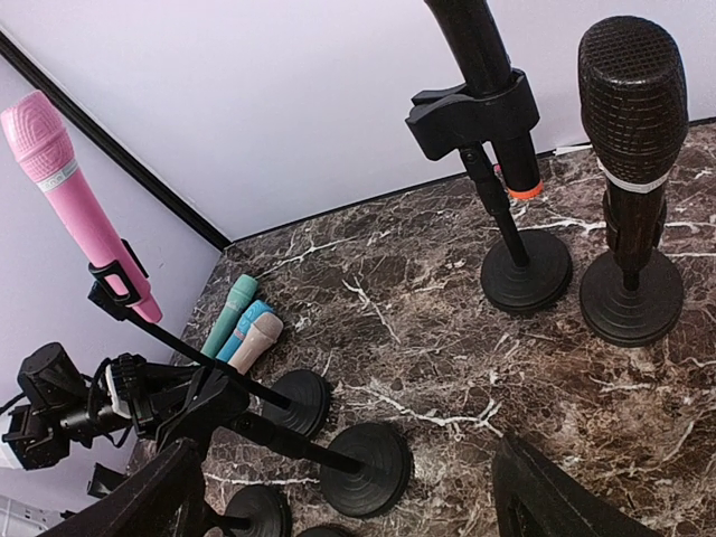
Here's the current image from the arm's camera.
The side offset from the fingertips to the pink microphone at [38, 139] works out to 215mm left.
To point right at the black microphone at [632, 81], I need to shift 86mm right and 102mm up.
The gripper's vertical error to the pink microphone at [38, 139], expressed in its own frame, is 84mm up.
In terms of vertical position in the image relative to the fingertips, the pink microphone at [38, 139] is further up.
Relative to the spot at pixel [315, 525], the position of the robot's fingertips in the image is higher.
